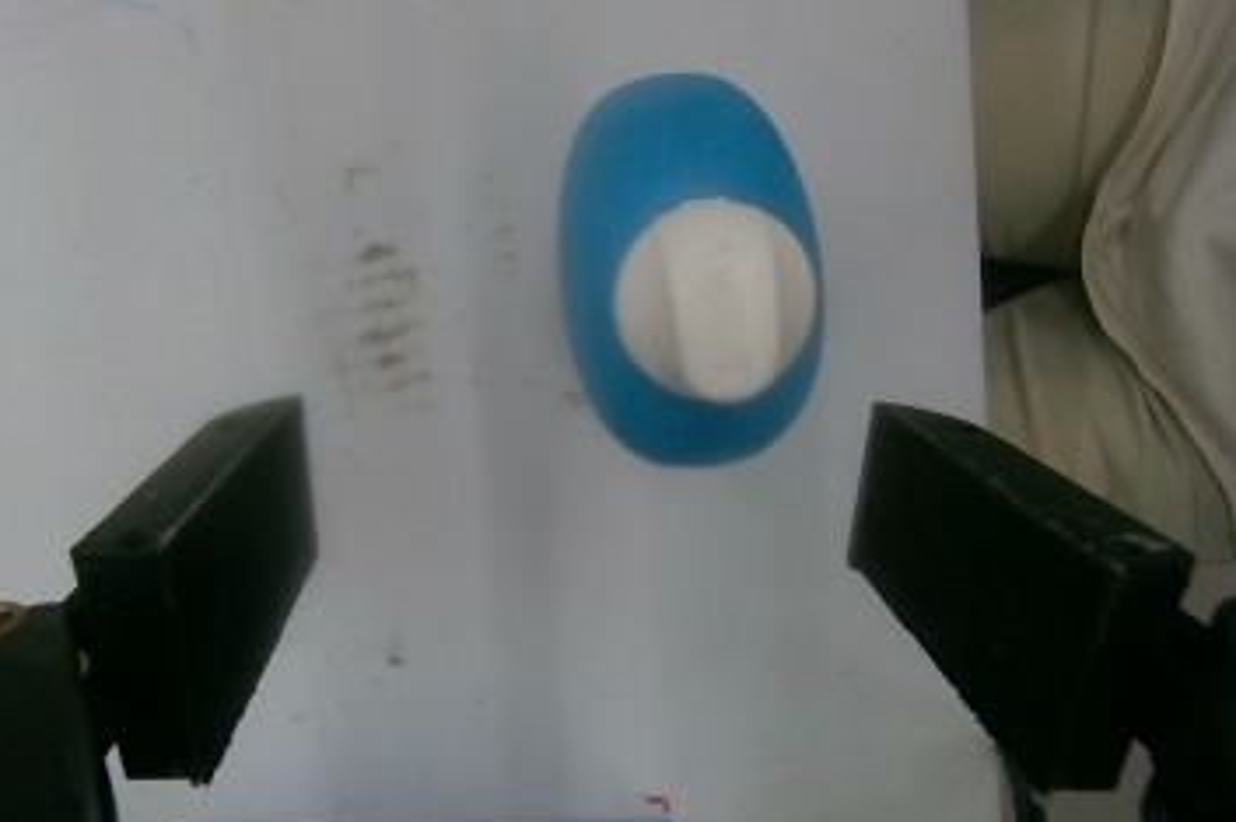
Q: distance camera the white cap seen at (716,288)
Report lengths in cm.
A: 11.8 centimetres.
